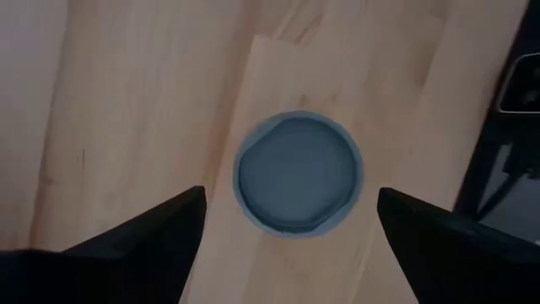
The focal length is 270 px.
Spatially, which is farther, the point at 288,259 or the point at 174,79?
the point at 288,259

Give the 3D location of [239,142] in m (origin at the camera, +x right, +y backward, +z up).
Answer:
(-0.026, -0.219, 0.010)

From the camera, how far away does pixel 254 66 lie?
211 mm

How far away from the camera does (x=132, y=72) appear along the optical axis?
209 mm

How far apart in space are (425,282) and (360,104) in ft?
0.526

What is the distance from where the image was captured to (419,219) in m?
0.082

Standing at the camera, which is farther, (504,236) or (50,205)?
(50,205)

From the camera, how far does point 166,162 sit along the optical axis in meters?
0.219

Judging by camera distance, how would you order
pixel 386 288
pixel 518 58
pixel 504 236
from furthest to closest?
pixel 386 288, pixel 518 58, pixel 504 236

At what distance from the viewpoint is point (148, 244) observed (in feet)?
0.214

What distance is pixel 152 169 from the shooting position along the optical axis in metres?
0.219

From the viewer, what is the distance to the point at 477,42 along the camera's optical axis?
21.4 centimetres

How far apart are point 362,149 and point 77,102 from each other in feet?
0.749

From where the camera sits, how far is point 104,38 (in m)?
0.204

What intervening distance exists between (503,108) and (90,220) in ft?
1.101

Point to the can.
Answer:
[299, 172]

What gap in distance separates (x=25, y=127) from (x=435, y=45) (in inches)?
12.92

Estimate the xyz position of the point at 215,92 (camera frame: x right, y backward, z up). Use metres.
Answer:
(-0.044, -0.213, 0.048)
